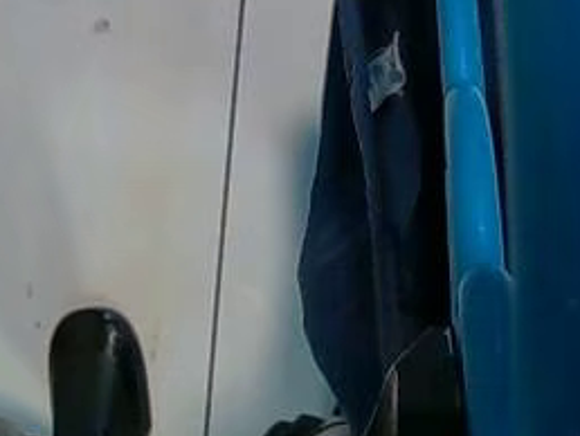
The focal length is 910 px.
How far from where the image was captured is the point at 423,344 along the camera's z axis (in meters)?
0.09

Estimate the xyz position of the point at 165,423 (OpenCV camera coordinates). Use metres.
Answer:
(-0.090, 0.152, 0.681)

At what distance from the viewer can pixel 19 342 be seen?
0.70 metres

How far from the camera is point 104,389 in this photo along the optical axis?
66.7 cm

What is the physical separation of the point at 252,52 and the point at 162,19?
0.07m

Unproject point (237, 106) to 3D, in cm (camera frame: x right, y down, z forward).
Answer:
(-3.6, -8.0, 65.9)

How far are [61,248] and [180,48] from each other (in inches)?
6.78

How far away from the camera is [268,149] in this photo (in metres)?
0.65

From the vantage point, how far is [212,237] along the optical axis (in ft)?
2.17

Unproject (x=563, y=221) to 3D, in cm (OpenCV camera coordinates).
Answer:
(1.8, 0.0, 5.7)

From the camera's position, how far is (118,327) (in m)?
0.68

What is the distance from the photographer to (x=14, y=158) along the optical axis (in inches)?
27.41

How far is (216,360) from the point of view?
672 millimetres

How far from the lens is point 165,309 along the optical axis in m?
0.68
